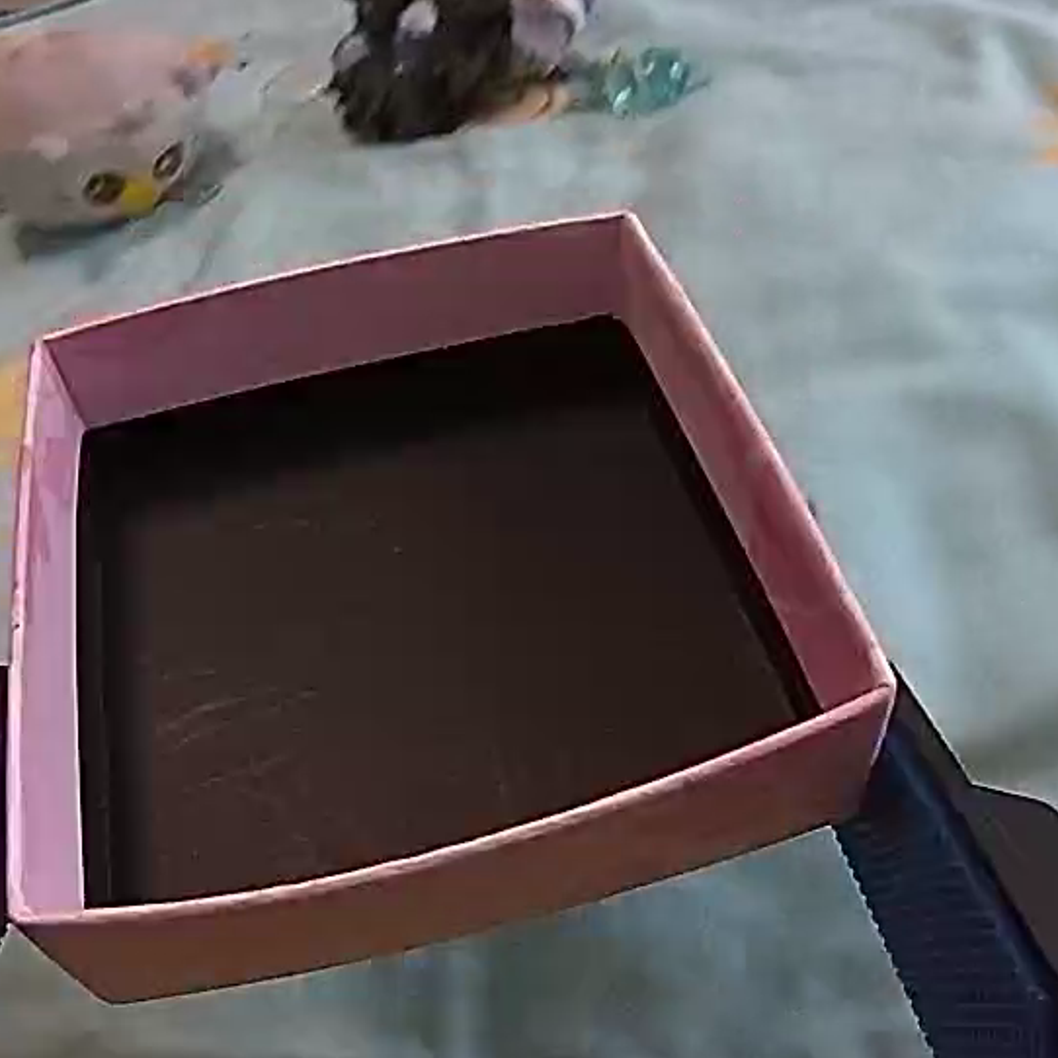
<question>Would the pink box near (x=483, y=287) go between two walls 4 cm apart? True or false?</question>
<answer>False.</answer>
